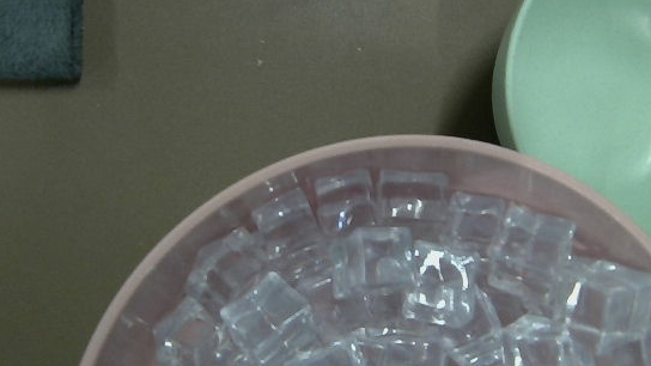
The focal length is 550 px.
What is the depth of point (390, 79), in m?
0.258
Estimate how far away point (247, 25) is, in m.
0.251
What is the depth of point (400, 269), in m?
0.195
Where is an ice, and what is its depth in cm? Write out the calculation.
Position in the image: (345, 195)
Edge pixels: (316, 205), (371, 198)
Apparent span = √((371 - 316)² + (205 - 198)²) = 55 px
Actual span ≈ 1.9 cm
Distance = focal length × actual span / apparent span = 550 × 1.9 / 55 = 19.0 cm
